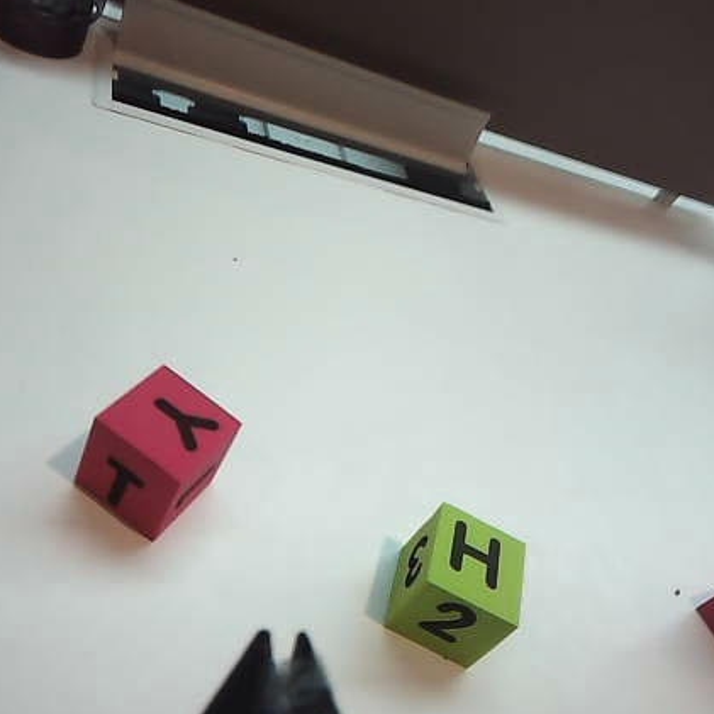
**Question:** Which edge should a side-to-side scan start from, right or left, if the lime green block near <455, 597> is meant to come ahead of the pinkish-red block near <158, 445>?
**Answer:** right

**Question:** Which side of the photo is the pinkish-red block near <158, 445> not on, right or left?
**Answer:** right

